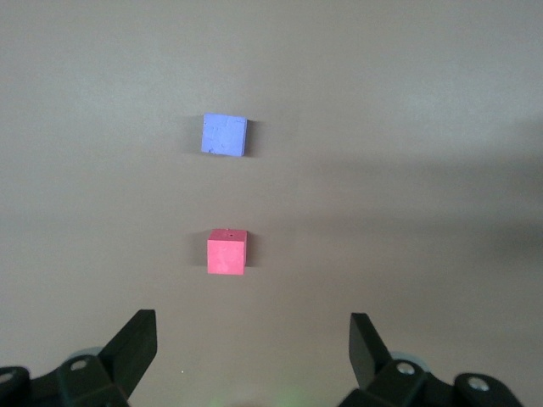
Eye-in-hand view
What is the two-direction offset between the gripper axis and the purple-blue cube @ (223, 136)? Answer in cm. Go 6.6 centimetres to the left and 14.0 centimetres up.
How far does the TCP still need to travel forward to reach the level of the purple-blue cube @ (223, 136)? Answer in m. 0.344 metres ahead.
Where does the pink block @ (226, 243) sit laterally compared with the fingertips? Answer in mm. Estimate: 67 millimetres to the left.
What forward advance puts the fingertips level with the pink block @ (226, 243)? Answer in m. 0.368 metres.
